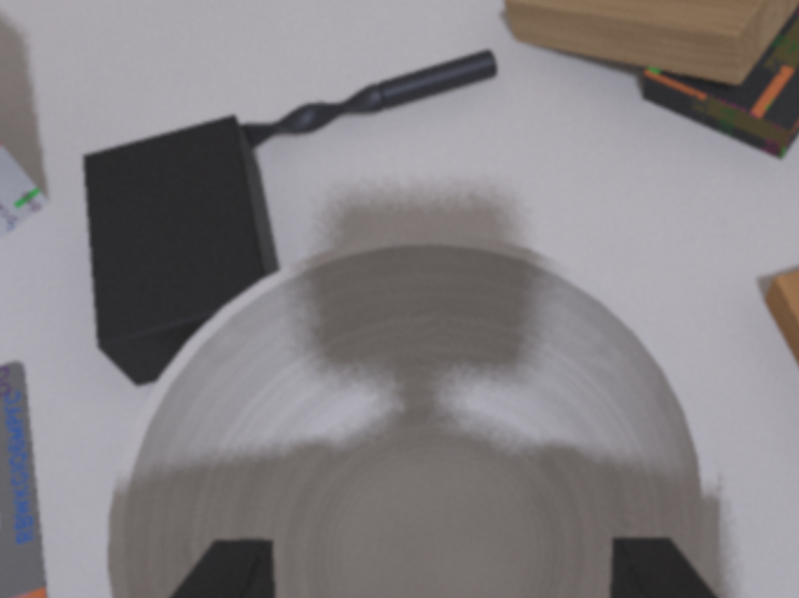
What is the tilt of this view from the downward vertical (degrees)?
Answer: 32 deg
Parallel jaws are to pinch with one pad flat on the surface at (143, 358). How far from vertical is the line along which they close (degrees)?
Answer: 90 deg
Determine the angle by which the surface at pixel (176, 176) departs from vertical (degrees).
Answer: 90 deg
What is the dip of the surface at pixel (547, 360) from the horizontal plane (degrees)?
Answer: 62 deg
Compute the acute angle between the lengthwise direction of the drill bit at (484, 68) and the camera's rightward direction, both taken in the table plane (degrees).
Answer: 15 deg
